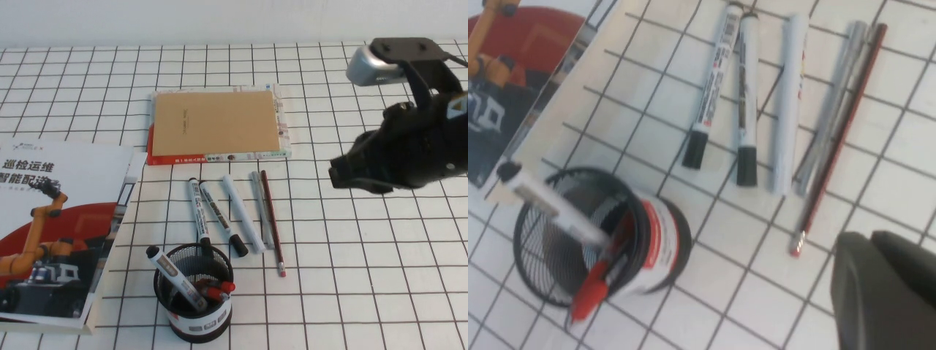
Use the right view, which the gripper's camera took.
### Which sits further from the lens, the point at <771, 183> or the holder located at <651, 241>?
point at <771, 183>

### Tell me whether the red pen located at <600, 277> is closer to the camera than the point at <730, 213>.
yes

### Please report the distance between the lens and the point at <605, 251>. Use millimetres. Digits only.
297

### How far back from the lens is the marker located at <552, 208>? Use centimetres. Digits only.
27.4

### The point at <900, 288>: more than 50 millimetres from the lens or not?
yes

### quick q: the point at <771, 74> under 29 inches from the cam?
yes

